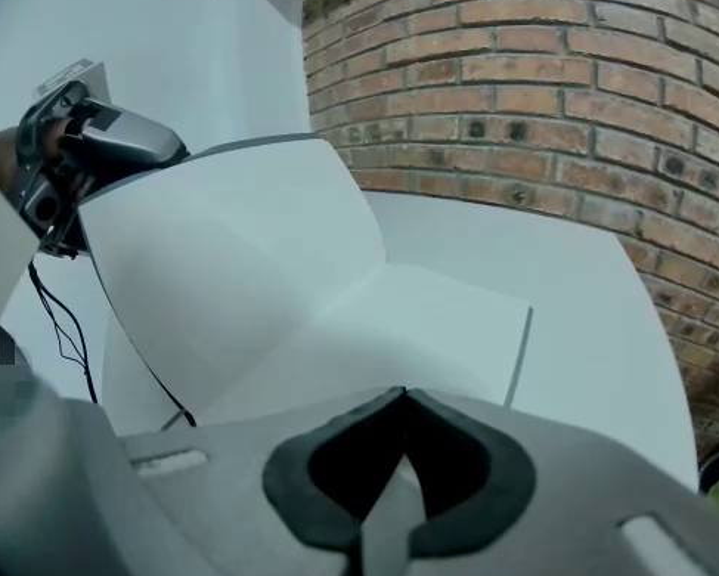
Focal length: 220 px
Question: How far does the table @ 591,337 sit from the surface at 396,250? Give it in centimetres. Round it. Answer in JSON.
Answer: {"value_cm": 22}

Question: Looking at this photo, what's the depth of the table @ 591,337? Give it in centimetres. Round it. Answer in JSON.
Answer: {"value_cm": 11}

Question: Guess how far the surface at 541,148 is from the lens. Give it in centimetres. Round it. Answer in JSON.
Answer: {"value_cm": 27}

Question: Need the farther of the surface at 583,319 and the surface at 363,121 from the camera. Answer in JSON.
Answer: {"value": "surface at 363,121"}

